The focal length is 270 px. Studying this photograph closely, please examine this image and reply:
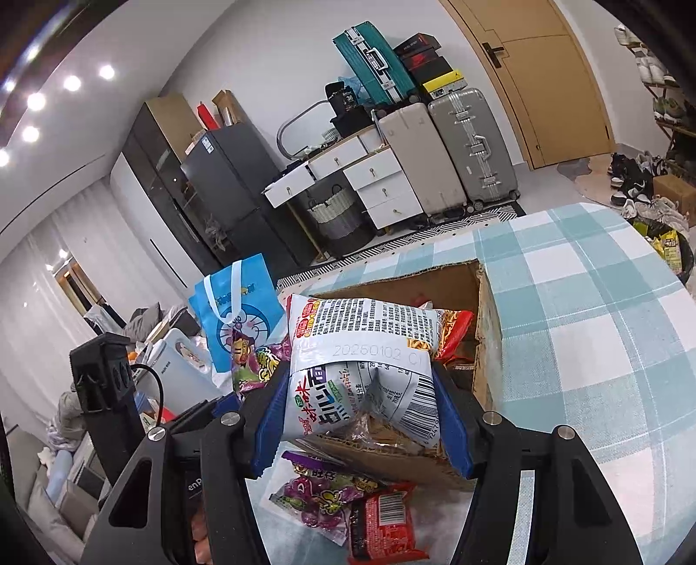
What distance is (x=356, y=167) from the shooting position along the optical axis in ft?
5.844

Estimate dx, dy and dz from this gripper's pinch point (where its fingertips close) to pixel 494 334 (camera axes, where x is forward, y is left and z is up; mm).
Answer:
(69, -108, 10)

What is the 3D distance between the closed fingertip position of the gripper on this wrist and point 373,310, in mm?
33

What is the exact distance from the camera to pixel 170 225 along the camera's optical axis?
7.851ft

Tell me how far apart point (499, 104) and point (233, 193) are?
2.655 meters

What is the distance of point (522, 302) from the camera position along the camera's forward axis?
0.967ft

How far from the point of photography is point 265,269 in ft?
2.151

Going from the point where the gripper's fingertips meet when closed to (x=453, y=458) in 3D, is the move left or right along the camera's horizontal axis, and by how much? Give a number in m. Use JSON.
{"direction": "right", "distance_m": 0.029}

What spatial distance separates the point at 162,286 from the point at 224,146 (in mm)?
2097

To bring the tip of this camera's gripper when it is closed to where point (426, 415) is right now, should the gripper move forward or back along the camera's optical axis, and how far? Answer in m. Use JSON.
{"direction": "back", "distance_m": 0.028}

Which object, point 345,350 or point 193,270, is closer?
point 345,350

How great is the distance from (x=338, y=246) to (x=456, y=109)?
149.4 centimetres

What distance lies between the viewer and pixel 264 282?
65.3 centimetres

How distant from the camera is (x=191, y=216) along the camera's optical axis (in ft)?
7.837

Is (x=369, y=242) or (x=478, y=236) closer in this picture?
(x=478, y=236)

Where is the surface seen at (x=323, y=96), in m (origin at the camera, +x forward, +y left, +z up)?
(2.012, 0.365, 1.993)

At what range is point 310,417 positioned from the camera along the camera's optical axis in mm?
104

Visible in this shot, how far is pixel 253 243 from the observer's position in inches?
95.22

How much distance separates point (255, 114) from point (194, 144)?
748 millimetres

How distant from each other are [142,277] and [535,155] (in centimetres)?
472.4

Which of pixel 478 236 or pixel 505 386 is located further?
pixel 478 236

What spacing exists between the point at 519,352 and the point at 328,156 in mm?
1935

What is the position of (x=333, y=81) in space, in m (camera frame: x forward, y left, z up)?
(1.901, 0.259, 2.103)

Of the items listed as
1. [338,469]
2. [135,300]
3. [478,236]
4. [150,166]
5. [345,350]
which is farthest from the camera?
[135,300]

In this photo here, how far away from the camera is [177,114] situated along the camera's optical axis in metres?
1.757

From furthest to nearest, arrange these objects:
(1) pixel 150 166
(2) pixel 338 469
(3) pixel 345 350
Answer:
1. (1) pixel 150 166
2. (2) pixel 338 469
3. (3) pixel 345 350

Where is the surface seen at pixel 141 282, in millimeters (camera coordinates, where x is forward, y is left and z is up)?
(2589, 2844, 240)
